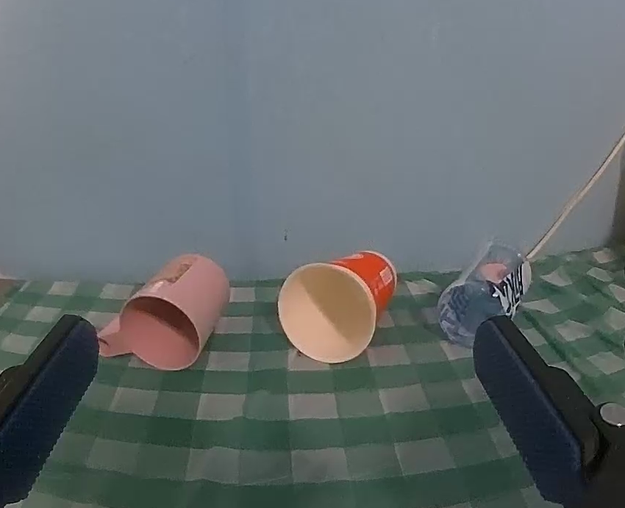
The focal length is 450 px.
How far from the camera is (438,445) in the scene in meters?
0.291

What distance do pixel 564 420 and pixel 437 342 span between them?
0.347 meters

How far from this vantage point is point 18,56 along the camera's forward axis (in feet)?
1.302

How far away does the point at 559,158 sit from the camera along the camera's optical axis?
0.513 metres

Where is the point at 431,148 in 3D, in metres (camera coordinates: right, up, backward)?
(0.136, 0.117, -0.491)

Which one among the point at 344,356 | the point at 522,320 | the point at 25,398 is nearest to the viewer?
the point at 25,398

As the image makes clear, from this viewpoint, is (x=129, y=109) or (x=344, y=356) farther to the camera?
(x=129, y=109)

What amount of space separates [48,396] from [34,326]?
39.8 centimetres

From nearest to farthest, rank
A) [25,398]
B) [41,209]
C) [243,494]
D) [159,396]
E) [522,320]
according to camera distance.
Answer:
[25,398], [243,494], [159,396], [522,320], [41,209]

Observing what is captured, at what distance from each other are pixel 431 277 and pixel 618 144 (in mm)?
335

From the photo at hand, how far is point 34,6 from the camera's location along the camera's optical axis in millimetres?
376

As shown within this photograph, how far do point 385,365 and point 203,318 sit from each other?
16.0cm

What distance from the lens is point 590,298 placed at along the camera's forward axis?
0.441 metres

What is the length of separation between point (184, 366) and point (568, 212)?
511mm

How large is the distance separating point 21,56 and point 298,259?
0.407m

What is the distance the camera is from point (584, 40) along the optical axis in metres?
0.452

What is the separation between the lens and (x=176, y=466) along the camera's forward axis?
27.2 centimetres

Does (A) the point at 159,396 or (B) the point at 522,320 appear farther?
(B) the point at 522,320

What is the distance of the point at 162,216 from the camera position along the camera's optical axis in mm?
492

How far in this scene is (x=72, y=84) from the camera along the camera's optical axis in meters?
0.420

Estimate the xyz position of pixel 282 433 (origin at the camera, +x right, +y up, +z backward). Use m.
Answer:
(-0.020, -0.131, -0.308)

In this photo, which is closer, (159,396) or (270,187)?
(159,396)

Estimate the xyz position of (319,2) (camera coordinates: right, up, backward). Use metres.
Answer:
(0.010, 0.258, -0.414)
